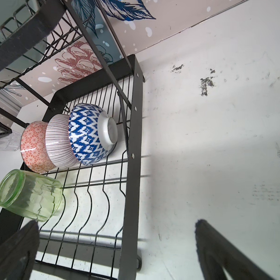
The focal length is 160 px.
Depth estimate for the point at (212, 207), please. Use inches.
9.0
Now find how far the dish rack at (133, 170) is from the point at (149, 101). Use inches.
7.4
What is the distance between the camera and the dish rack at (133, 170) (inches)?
9.5
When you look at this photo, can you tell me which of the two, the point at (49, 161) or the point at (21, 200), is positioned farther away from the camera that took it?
point at (49, 161)
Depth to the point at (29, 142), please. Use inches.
11.6
